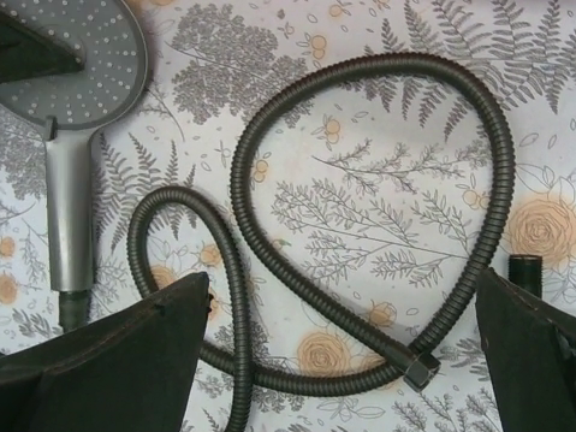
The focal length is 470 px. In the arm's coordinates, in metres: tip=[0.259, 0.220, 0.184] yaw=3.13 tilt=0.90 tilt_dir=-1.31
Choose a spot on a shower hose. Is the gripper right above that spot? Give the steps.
Shower hose: pixel (411, 360)
Going straight down, the gripper lands at: (430, 249)
Error right in the image: about -0.006 m
Error up in the image: about -0.067 m
Image right, in the arm's axes = (cos(yaw), sin(yaw)) = (cos(3.13), sin(3.13)) = (-1.000, 0.012)
Image up, in the arm's axes = (-sin(yaw), cos(yaw)) = (-0.012, -1.000)
Move = error right * image right + error up * image up = -0.006 * (-1.000, 0.012) + (-0.067) * (-0.012, -1.000) = (0.007, 0.067) m
Target = tip + move = (0.259, 0.220) + (0.007, 0.067) = (0.266, 0.287) m
Length of the move = sqrt(0.007^2 + 0.067^2) = 0.067 m
Lined up (within 0.02 m)? 0.067 >= 0.02, so no
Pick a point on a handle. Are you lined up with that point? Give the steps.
Handle: pixel (70, 159)
Going straight down, the gripper lands at: (430, 249)
Error right in the image: about -0.287 m
Error up in the image: about 0.067 m
Image right, in the arm's axes = (cos(yaw), sin(yaw)) = (cos(3.13), sin(3.13)) = (-1.000, 0.012)
Image up, in the arm's axes = (-sin(yaw), cos(yaw)) = (-0.012, -1.000)
Move = error right * image right + error up * image up = -0.287 * (-1.000, 0.012) + 0.067 * (-0.012, -1.000) = (0.286, -0.070) m
Target = tip + move = (0.259, 0.220) + (0.286, -0.070) = (0.545, 0.150) m
Length of the move = sqrt(0.286^2 + (-0.070)^2) = 0.294 m
Lined up (within 0.02 m)? 0.294 >= 0.02, so no
